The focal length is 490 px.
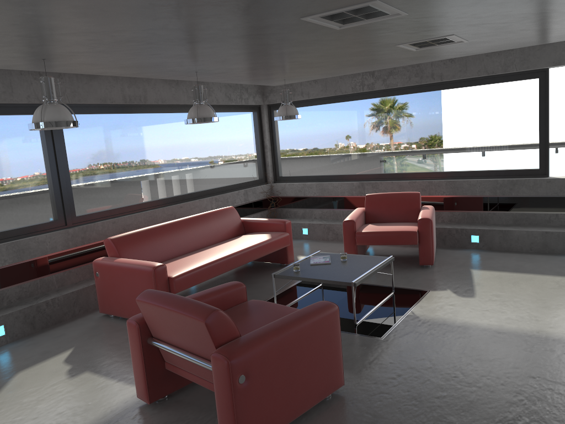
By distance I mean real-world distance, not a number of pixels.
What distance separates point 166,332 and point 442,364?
2130mm

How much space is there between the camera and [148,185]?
7116 millimetres

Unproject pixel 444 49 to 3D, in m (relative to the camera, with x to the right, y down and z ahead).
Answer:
(1.80, -1.79, 5.41)

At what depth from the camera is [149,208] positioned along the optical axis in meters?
7.04

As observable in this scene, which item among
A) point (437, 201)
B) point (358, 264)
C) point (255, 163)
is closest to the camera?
point (358, 264)

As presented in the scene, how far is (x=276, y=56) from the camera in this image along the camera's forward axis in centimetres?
484

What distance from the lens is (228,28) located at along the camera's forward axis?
3470 millimetres

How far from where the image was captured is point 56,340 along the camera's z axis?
4990 millimetres

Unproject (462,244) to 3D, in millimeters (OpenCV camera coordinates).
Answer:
(2645, 475, 7206)

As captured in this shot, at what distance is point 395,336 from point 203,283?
3.00 m

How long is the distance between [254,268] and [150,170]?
6.83 feet

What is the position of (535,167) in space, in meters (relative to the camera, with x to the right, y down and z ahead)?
(3.62, -0.64, 7.01)

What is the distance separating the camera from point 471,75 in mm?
7091

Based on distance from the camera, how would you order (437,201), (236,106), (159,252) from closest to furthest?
(159,252) → (437,201) → (236,106)

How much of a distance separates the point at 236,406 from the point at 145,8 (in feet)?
7.63

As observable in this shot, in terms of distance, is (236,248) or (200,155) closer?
(236,248)

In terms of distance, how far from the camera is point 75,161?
6137 mm

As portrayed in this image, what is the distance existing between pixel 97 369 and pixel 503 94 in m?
6.36

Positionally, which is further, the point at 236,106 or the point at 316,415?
the point at 236,106

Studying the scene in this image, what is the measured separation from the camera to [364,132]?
329 inches

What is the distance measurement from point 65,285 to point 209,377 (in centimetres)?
347

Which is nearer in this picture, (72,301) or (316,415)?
(316,415)

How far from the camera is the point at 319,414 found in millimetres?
3281
